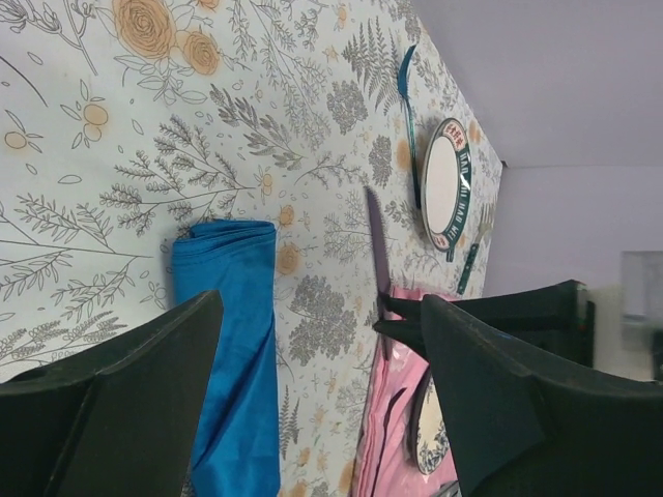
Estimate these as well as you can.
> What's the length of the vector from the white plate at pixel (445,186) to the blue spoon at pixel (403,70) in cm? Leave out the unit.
21.0
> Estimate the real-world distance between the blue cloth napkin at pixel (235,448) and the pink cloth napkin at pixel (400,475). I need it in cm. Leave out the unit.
41.4
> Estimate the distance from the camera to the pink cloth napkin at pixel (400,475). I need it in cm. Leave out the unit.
62.1
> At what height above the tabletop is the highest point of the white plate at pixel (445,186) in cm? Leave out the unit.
1.8
